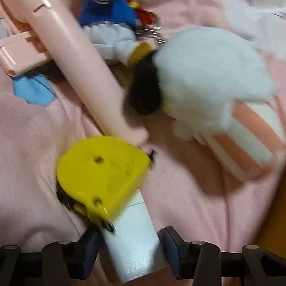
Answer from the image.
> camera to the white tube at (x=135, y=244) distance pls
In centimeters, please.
The camera is 13.1 centimeters from the white tube at (x=135, y=244).
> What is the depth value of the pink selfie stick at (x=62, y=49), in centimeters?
Depth: 14.4 centimeters.
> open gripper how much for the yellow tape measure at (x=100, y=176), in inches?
About 1.9 inches across.
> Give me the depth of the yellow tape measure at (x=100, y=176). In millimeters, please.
Somewhere near 143 millimeters.
